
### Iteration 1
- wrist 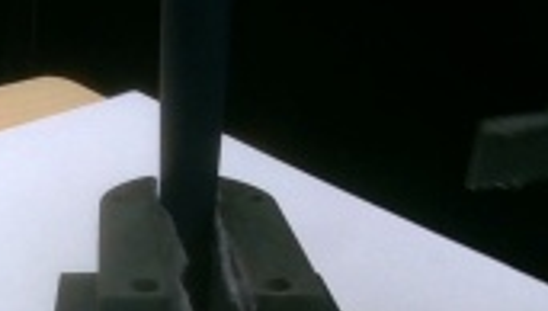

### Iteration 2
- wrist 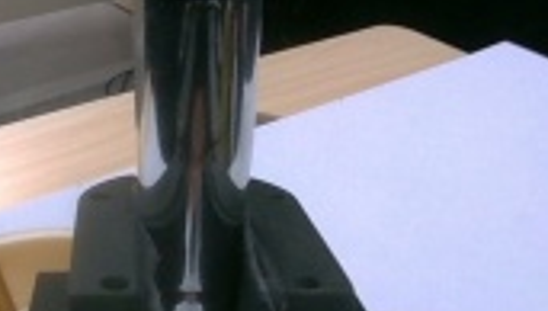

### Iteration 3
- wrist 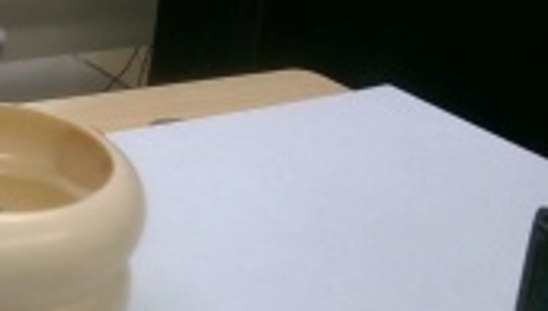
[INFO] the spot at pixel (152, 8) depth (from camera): 2.00 m
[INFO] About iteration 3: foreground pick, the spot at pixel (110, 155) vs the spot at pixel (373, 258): the spot at pixel (110, 155)
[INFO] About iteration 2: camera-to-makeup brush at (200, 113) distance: 0.07 m
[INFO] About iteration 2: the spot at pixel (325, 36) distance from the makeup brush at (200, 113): 1.50 m
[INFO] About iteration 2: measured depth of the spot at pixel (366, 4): 1.44 m
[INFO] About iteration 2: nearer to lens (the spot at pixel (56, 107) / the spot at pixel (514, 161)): the spot at pixel (514, 161)
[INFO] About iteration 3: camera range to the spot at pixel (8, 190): 0.26 m
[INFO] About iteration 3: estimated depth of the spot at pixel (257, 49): 1.67 m
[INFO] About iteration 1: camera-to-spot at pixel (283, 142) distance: 1.27 m
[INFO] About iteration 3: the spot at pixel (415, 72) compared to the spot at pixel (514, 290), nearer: the spot at pixel (514, 290)
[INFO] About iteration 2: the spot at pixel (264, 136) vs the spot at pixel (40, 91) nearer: the spot at pixel (264, 136)
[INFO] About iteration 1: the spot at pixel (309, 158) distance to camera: 1.25 m
